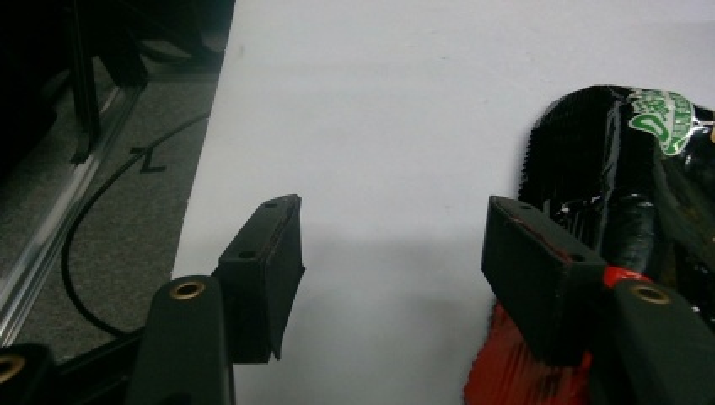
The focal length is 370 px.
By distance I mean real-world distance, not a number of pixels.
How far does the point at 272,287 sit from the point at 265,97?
0.421ft

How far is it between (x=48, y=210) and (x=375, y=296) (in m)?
1.087

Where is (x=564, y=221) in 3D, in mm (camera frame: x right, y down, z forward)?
(65, 6, 114)

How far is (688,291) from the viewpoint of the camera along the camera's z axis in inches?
3.56

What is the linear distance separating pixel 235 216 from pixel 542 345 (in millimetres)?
108

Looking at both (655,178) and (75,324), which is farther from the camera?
(75,324)

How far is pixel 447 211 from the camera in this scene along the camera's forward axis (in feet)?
0.451

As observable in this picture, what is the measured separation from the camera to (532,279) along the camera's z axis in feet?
0.234

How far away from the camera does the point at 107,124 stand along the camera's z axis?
41.96 inches

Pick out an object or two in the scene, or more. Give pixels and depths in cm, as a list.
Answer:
- pouch (626, 161): 11.3 cm

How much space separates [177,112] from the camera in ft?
3.608

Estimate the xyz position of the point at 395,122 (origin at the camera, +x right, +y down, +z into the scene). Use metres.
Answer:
(0.017, -0.037, 0.167)

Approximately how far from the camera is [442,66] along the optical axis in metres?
0.192

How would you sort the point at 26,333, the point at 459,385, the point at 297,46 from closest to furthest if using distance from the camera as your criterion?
the point at 459,385, the point at 297,46, the point at 26,333

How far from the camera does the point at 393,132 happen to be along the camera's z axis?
16.3cm

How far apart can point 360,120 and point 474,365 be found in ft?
0.362

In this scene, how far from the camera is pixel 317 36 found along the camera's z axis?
0.687 ft

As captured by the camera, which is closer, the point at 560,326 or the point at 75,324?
the point at 560,326
